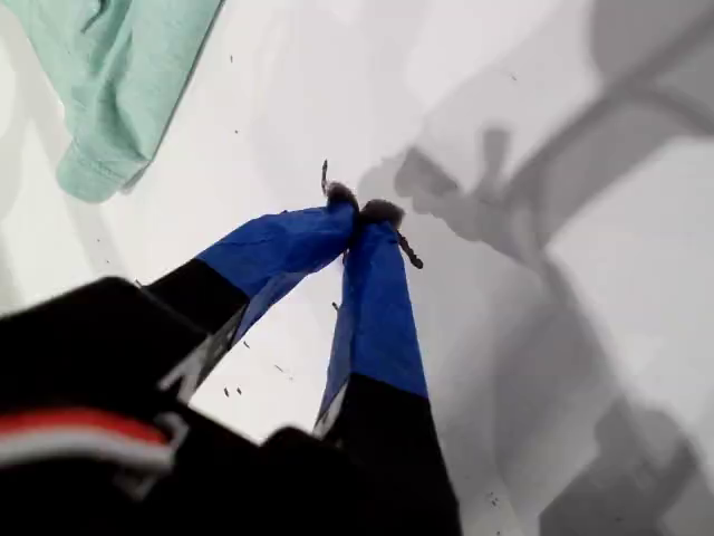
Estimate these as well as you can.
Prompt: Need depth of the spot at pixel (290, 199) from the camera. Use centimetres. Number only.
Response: 19.2

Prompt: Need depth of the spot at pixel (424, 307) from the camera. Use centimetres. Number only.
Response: 16.2

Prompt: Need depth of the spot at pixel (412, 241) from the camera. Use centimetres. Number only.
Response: 16.0

